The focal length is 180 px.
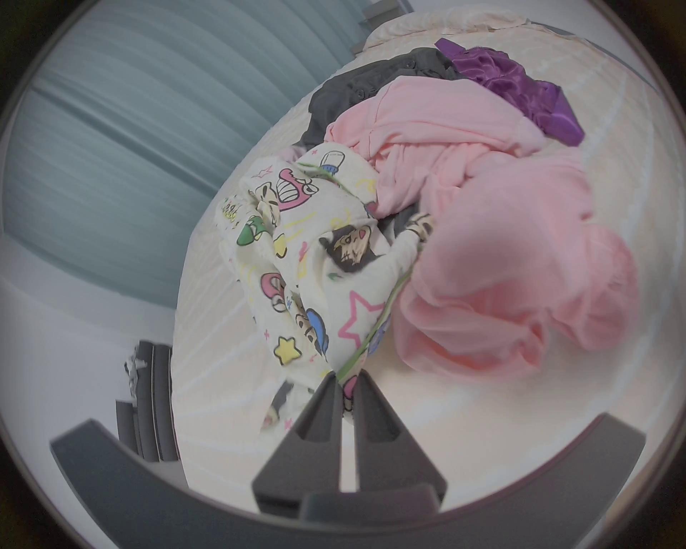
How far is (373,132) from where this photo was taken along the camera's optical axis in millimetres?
139

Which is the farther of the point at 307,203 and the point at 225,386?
the point at 225,386

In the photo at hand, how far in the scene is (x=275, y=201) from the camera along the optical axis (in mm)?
144

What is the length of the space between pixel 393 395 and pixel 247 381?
0.217 meters

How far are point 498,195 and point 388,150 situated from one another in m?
0.106

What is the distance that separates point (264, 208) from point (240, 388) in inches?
10.29

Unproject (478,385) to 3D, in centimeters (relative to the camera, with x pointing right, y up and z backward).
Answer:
(9.4, -7.7, -9.8)

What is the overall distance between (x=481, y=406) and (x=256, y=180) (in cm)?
27.8

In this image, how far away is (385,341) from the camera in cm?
14.8

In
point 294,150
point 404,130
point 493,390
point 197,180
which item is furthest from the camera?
point 197,180

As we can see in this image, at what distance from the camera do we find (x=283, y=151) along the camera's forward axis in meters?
0.255

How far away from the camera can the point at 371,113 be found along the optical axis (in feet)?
0.443

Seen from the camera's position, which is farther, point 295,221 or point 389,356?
point 389,356

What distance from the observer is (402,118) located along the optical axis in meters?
0.114

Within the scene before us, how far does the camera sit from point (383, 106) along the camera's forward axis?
0.410ft

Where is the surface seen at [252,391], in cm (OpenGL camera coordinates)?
(-12.7, -16.4, -21.8)

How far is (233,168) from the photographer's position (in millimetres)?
1066

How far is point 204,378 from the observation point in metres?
0.314

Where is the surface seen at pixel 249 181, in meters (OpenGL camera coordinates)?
(-0.105, 0.105, -0.180)

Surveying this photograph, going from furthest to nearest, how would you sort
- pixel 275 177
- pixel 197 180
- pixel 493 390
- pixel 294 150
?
pixel 197 180 → pixel 294 150 → pixel 275 177 → pixel 493 390

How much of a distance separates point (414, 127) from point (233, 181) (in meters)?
0.903

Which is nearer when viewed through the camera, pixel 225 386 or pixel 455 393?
pixel 455 393

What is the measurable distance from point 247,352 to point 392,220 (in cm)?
26.8
